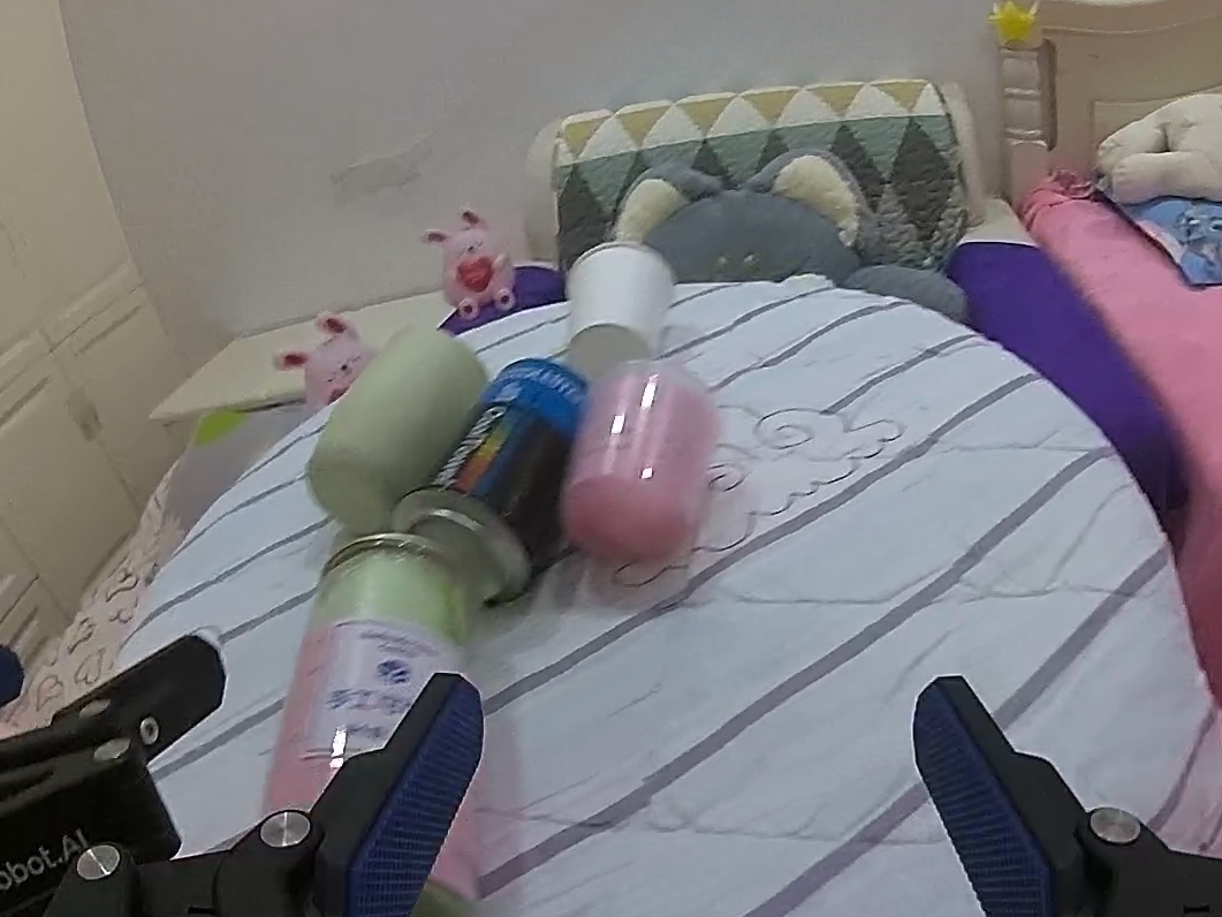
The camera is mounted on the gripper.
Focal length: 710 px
Prompt: How long is it, the pink cup? Round it.
Response: Maybe 9 centimeters.

Prompt: So how far away from us is the pink cup in this picture? Round it.
Response: Maybe 27 centimeters.

Prompt: How wide is the pink cup, for grasping purposes? Round it.
Response: I'd estimate 6 centimeters.

